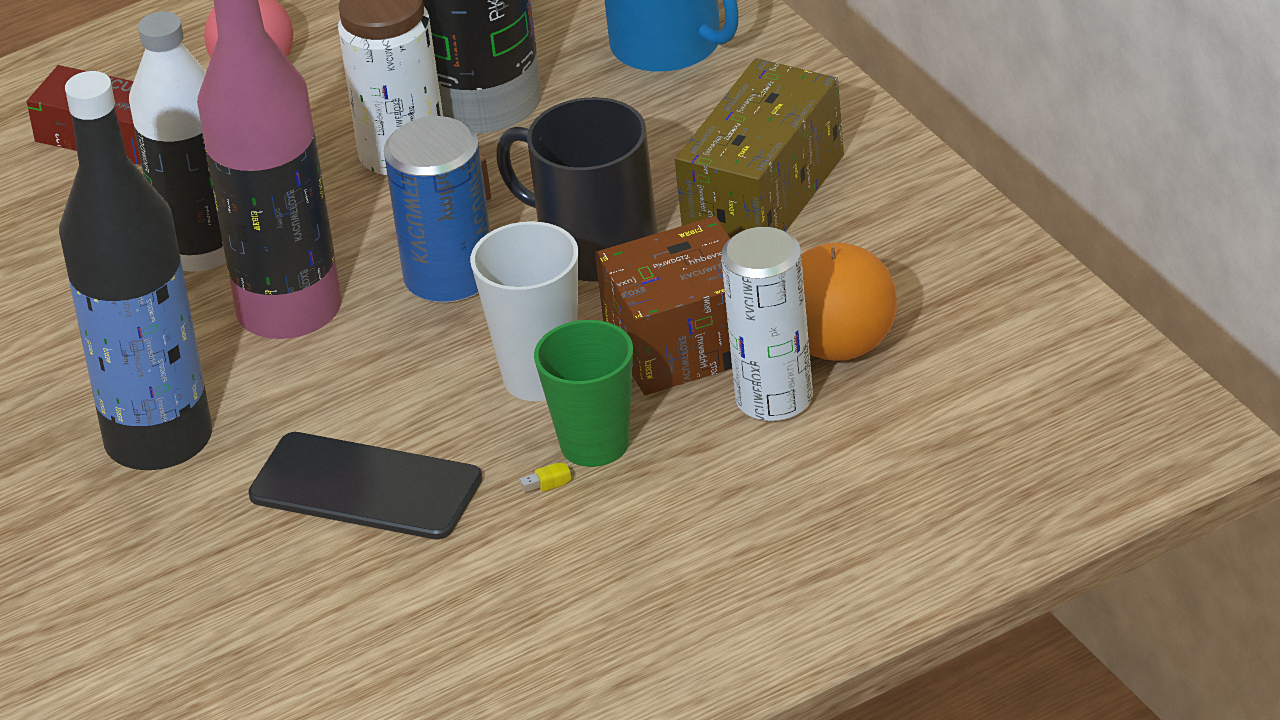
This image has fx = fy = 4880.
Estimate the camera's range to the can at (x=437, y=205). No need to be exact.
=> 339 centimetres
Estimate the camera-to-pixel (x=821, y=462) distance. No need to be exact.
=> 329 centimetres
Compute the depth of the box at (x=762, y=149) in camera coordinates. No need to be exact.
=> 344 centimetres
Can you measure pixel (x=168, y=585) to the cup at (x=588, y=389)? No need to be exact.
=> 31 centimetres
